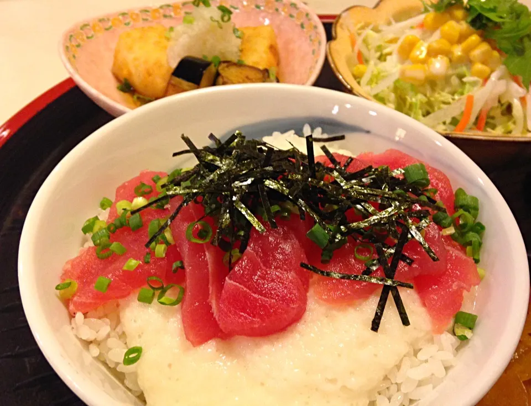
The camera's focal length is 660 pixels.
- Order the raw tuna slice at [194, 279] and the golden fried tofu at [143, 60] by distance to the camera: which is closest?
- the raw tuna slice
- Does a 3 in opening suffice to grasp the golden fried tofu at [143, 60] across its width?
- yep
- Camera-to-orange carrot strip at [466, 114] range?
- ~11.8 in
